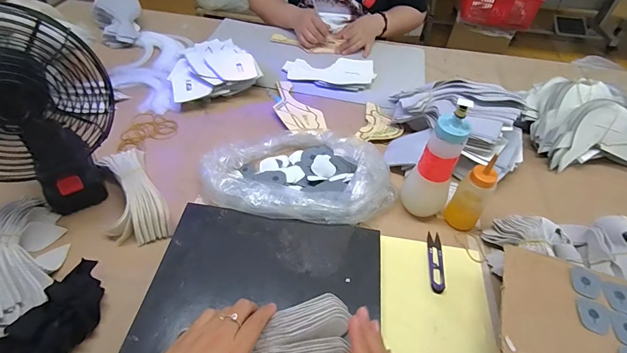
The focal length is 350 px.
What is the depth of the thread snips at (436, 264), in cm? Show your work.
Edge pixels: (429, 231), (436, 293)
True size ≈ 9.2 cm
Size in the image = √((436 − 429)² + (293 − 231)²) = 62 px
Depth = focal length × true size / size in the image = 350 × 9.2 / 62 = 51.9 cm
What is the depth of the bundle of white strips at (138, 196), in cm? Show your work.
Edge pixels: (130, 149), (140, 246)
True size ≈ 15.2 cm
Size in the image = √((140 − 130)² + (246 − 149)²) = 98 px
Depth = focal length × true size / size in the image = 350 × 15.2 / 98 = 54.3 cm
